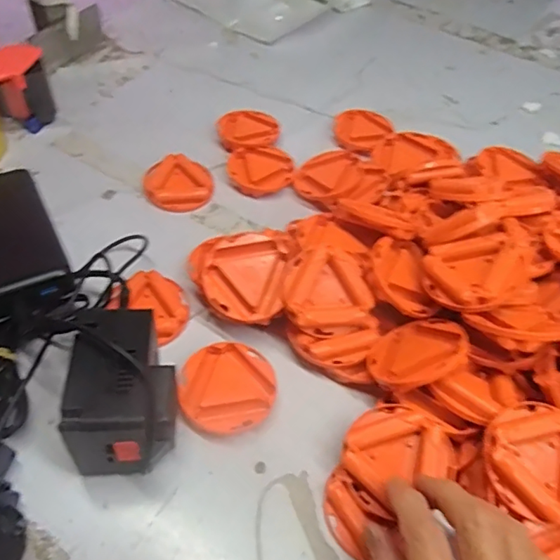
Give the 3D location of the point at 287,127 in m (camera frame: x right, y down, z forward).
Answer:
(0.008, -0.164, 0.543)

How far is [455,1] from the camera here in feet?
2.610

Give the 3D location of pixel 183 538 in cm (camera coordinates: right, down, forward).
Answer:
(-5.6, 14.8, 29.6)

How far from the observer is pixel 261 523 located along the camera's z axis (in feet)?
0.999

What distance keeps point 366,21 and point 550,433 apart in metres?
0.613

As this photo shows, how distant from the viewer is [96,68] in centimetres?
58.4

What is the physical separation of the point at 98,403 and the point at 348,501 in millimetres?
156

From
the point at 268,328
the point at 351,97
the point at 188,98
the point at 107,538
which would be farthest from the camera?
the point at 351,97

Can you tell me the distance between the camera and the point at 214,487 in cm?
31.4

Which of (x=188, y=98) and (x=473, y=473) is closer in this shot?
(x=473, y=473)

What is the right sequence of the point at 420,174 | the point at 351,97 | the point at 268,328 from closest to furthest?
the point at 268,328 → the point at 420,174 → the point at 351,97

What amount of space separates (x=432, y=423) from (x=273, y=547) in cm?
11.7

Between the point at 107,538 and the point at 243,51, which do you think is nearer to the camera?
the point at 107,538

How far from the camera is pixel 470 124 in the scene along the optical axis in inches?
23.73

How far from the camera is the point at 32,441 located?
0.313 m

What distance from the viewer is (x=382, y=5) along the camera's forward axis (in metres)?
0.752

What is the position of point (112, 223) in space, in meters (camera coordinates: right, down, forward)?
(-0.146, -0.049, 0.437)

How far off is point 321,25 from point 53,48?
35.7 centimetres

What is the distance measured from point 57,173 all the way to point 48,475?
28.5cm

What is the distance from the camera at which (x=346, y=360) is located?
1.174 feet

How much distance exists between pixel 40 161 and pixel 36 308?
7.89 inches

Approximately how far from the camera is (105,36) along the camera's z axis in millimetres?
628

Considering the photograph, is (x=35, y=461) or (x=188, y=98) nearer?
(x=35, y=461)
